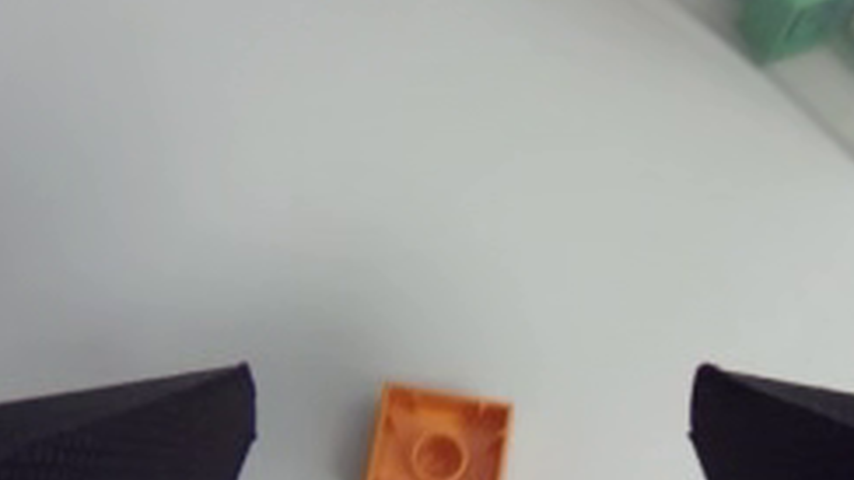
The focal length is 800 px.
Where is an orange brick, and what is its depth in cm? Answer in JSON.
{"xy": [439, 432], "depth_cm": 18.1}
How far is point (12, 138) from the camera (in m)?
0.235
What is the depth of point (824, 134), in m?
0.255
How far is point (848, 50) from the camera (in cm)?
22.5
